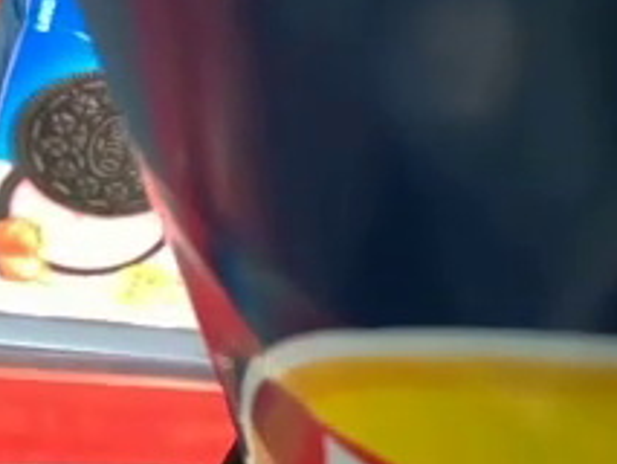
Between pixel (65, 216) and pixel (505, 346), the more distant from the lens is pixel (65, 216).
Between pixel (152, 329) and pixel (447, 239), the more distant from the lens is pixel (152, 329).
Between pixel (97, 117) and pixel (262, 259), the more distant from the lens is pixel (97, 117).
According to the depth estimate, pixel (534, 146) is 3.8 cm from the camera.
